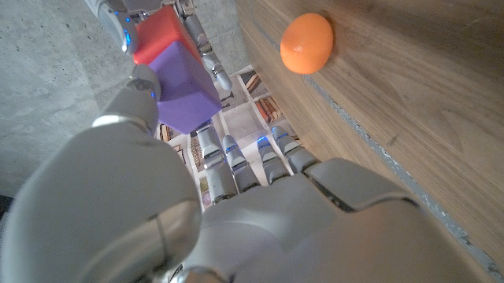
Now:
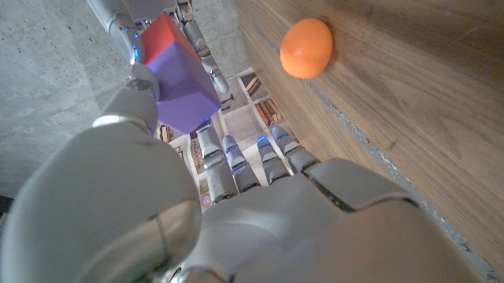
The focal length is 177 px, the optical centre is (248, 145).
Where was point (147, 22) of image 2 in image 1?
[145, 14]
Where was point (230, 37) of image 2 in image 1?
[229, 34]
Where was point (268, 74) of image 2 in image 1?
[268, 71]
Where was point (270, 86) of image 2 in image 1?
[270, 83]
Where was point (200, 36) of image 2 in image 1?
[201, 31]
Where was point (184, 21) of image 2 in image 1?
[185, 15]
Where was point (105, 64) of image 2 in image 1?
[104, 62]
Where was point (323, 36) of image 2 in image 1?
[323, 31]
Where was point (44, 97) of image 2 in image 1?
[43, 96]
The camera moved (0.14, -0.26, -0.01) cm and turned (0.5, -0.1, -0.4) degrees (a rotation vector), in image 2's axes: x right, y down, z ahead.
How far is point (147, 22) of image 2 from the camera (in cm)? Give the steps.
Match in image 1: (145, 14)
Lens distortion: small, but non-square pixels can throw off triangulation
Estimated depth ~ 19.7 cm
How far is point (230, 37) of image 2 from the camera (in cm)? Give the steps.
Match in image 1: (229, 34)
Lens distortion: small, but non-square pixels can throw off triangulation
Estimated depth ~ 80.3 cm
